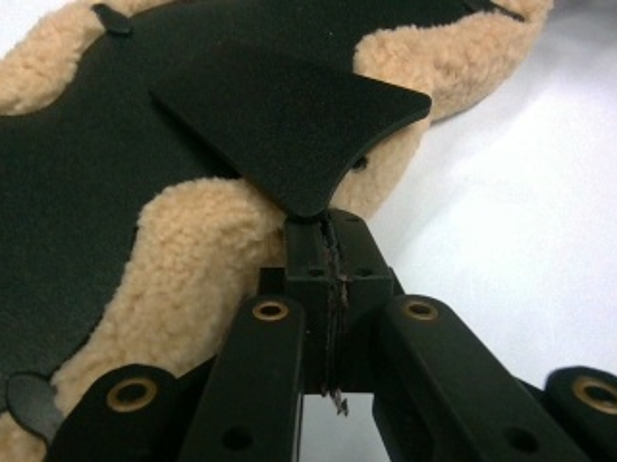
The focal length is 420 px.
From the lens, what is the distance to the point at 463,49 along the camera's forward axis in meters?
0.134

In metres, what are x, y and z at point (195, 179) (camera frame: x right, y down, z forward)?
(-0.030, -0.013, 0.108)

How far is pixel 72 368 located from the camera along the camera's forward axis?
0.270 ft

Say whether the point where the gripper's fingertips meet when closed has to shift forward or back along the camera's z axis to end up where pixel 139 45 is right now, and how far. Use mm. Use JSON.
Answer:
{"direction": "forward", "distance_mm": 24}

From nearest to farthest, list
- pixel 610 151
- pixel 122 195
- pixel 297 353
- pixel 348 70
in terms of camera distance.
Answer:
pixel 297 353
pixel 122 195
pixel 348 70
pixel 610 151

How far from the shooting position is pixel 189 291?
0.298ft

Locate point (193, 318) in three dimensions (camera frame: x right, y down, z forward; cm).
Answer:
(-2.5, 1.9, 9.0)

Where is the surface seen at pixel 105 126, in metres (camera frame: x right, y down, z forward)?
(-0.059, -0.030, 0.117)

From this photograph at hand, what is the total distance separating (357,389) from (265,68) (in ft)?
0.310

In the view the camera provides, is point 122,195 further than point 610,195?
No

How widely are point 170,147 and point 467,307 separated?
3.72 inches

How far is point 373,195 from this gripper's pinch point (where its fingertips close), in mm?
19

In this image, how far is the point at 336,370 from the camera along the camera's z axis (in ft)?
0.254

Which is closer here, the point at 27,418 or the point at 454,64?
the point at 27,418

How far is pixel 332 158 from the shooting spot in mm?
103

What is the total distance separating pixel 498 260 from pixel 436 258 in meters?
0.018

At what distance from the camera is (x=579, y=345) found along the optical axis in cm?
11.6

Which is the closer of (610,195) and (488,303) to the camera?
(488,303)

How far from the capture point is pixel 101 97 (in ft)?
0.404

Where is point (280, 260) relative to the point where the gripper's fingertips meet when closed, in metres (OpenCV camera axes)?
(-0.009, 0.004, -0.022)

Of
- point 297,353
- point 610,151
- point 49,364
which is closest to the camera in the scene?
point 297,353

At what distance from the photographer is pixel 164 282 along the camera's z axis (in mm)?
90

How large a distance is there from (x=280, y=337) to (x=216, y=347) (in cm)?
3.0

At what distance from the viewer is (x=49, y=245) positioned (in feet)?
0.320

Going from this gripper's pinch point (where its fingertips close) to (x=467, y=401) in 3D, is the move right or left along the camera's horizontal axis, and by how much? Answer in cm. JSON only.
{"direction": "right", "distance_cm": 1.7}

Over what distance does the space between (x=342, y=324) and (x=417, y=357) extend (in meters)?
0.017
